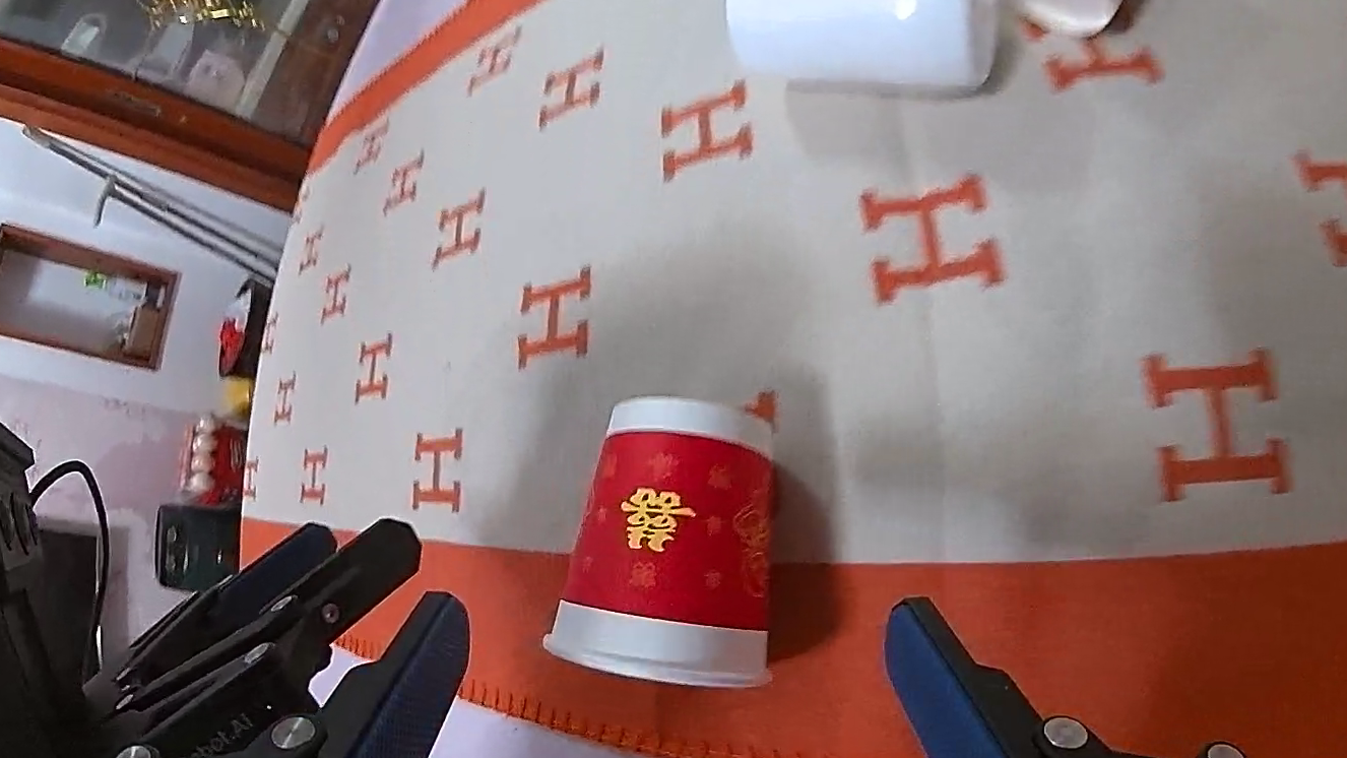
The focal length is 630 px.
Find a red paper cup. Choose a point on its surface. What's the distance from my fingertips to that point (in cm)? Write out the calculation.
Where the fingertips would meet: pixel (679, 618), depth: about 12.9 cm
Red paper cup: pixel (671, 551), depth: about 16.9 cm
Ahead = object depth - fingertip depth = 16.9 - 12.9 = 4.0 cm
Right of the fingertips: about -0.2 cm
Down from the fingertips: about -0.8 cm
Distance = sqrt(ahead^2 + right^2 + down^2) = sqrt(4.0^2 + (-0.2)^2 + (-0.8)^2) = 4.1 cm
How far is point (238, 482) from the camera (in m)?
1.25
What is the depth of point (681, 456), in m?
0.18
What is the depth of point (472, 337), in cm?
33.0
